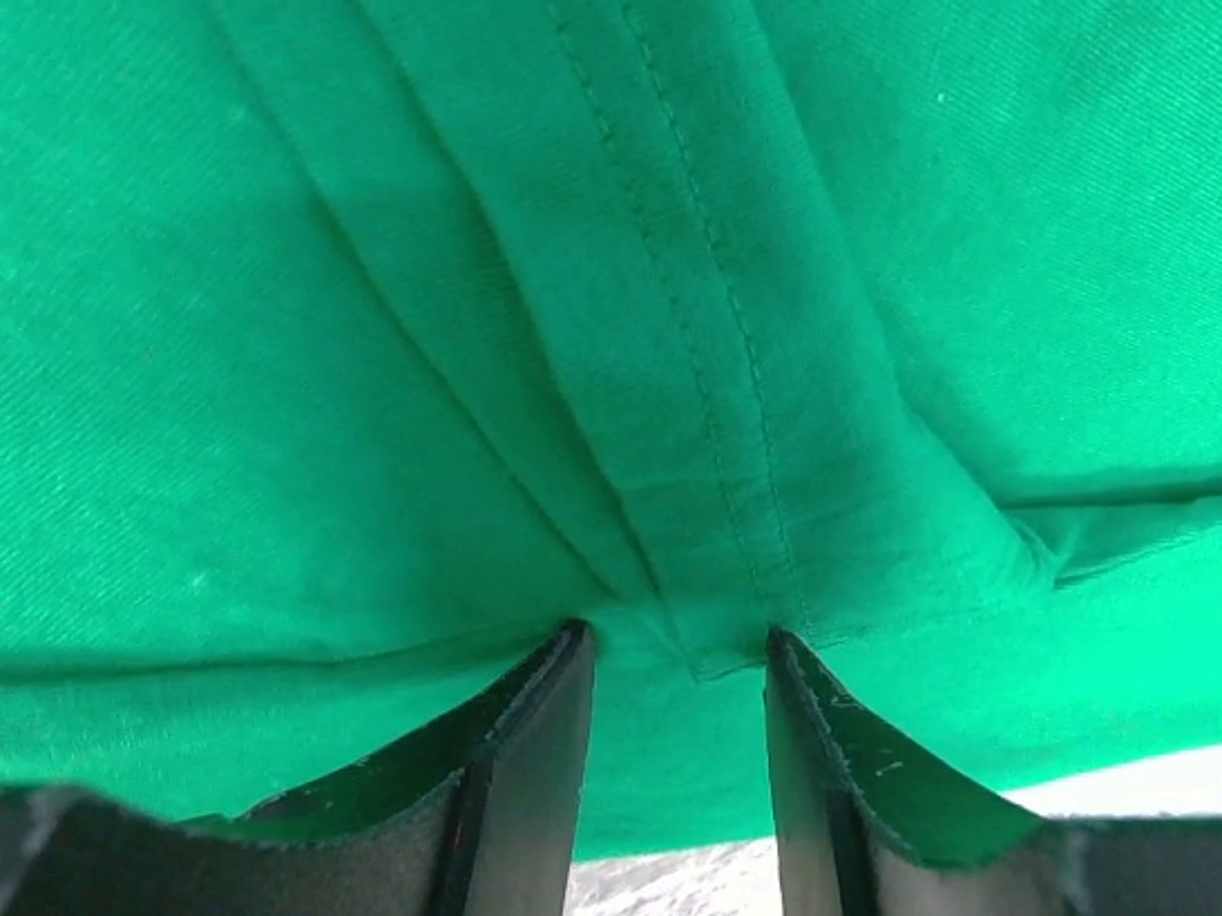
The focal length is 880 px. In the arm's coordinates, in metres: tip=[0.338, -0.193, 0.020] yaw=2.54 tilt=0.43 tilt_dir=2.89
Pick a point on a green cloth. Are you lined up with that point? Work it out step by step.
Green cloth: at (970, 340)
Going straight down, the gripper lands at: (667, 626)
Error right in the image ≈ 0.052 m
Error up in the image ≈ 0.044 m
Image right, in the arm's axes = (cos(yaw), sin(yaw)) = (cos(2.54), sin(2.54)) = (-0.824, 0.566)
Image up, in the arm's axes = (-sin(yaw), cos(yaw)) = (-0.566, -0.824)
Move = error right * image right + error up * image up = 0.052 * (-0.824, 0.566) + 0.044 * (-0.566, -0.824) = (-0.068, -0.007) m
Goal = tip + move = (0.338, -0.193) + (-0.068, -0.007) = (0.270, -0.200) m
Length of the move = sqrt((-0.068)^2 + (-0.007)^2) = 0.068 m
Lined up (within 0.02 m)? 0.068 >= 0.02, so no
